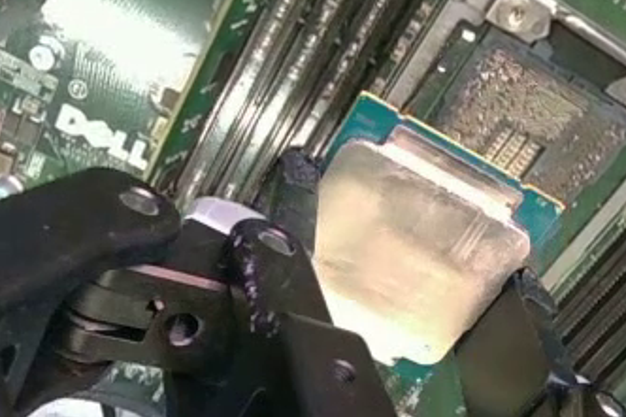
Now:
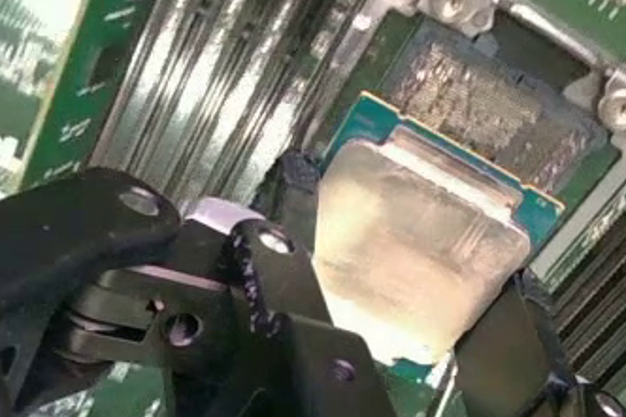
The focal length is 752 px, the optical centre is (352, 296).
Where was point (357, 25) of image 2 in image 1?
[432, 33]
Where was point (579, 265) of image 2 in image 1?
[615, 242]
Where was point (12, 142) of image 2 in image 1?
[121, 135]
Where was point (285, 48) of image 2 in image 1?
[368, 52]
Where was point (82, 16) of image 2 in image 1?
[218, 24]
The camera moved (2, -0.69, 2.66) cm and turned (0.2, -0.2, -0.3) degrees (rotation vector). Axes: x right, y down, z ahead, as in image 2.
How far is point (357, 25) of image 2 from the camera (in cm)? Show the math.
In image 1: (432, 33)
Lens distortion: small
Corrected for the turn = (432, 33) rotated by (-0.2, 0.2, 0.3) degrees = (436, 36)
Parallax in x = 436 − 357 = 79 px
Pixels from centre = 436 − 352 = 84 px
Depth = (focal length × move right − pixels from centre × move ahead) / parallax = (752 × 2 − 84 × 2.66) / 79 = (1504 − 223.44) / 79 = 1280.56 / 79 = 16.2 cm
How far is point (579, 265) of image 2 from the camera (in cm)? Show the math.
In image 1: (615, 242)
Lens distortion: small
Corrected for the turn = (615, 242) rotated by (-0.2, 0.2, 0.3) degrees = (618, 246)
Parallax in x = 618 − 579 = 39 px
Pixels from centre = 618 − 352 = 266 px
Depth = (focal length × move right − pixels from centre × move ahead) / parallax = (752 × 2 − 266 × 2.66) / 39 = (1504 − 707.56) / 39 = 796.44 / 39 = 20.4 cm
